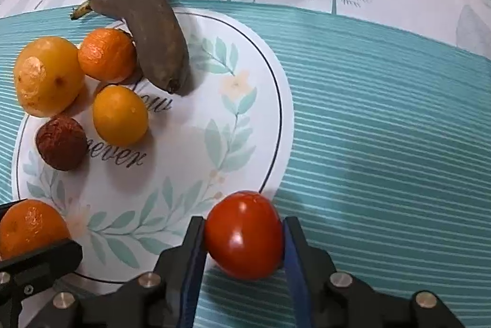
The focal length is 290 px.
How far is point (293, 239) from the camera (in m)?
0.100
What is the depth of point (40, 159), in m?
0.167
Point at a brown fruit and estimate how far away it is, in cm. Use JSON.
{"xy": [61, 140], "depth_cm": 14.2}
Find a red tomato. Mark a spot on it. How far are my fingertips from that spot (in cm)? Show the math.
Where the fingertips would meet: at (246, 228), depth ≈ 12.9 cm
Red tomato: at (243, 228), depth ≈ 10.4 cm
Forward = object depth - fingertip depth = 10.4 - 12.9 = -2.5 cm
Right of the fingertips ≈ -0.1 cm
Down from the fingertips ≈ -0.7 cm
Total distance = √(forward² + right² + down²) = √((-2.5)² + (-0.1)² + (-0.7)²) = 2.6 cm
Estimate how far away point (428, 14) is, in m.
0.183
